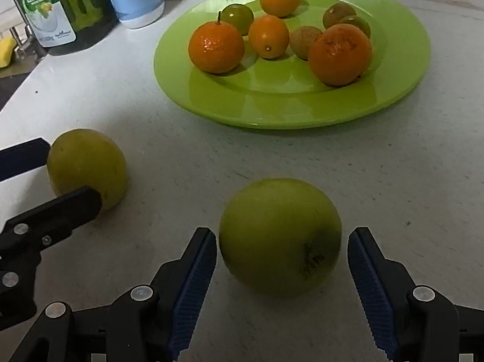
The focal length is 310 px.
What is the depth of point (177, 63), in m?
0.221
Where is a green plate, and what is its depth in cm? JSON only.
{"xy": [270, 94], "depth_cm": 20.1}
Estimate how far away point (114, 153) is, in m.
0.153
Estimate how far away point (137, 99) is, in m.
0.225
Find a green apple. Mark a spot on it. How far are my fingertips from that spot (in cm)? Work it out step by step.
Where the fingertips would meet: pixel (284, 235), depth ≈ 12.9 cm
Green apple: pixel (278, 227), depth ≈ 10.0 cm
Ahead = object depth - fingertip depth = 10.0 - 12.9 = -2.9 cm
Right of the fingertips ≈ -0.2 cm
Down from the fingertips ≈ -1.1 cm
Straight-line distance = √(ahead² + right² + down²) = √((-2.9)² + (-0.2)² + (-1.1)²) = 3.1 cm
